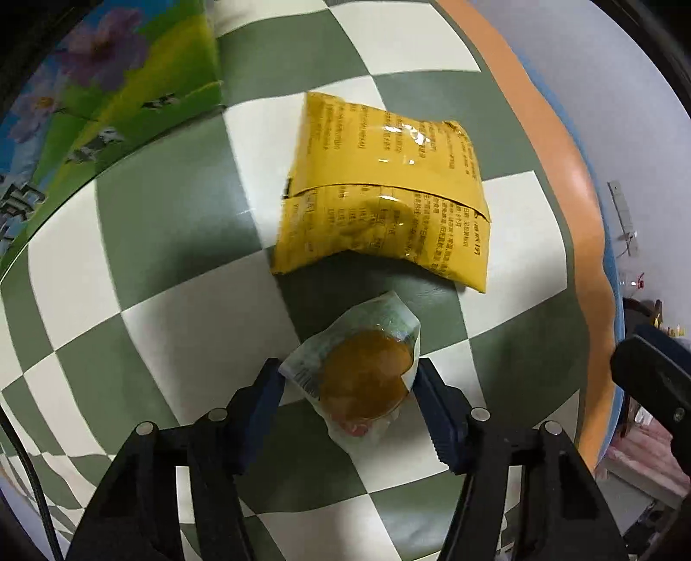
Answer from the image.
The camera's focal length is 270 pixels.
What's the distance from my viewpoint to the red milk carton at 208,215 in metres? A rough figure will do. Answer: no red milk carton visible
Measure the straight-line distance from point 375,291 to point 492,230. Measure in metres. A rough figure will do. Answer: 0.07 m
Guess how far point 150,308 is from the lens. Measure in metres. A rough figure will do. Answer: 0.10 m
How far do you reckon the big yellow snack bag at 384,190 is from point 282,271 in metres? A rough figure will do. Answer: 0.05 m
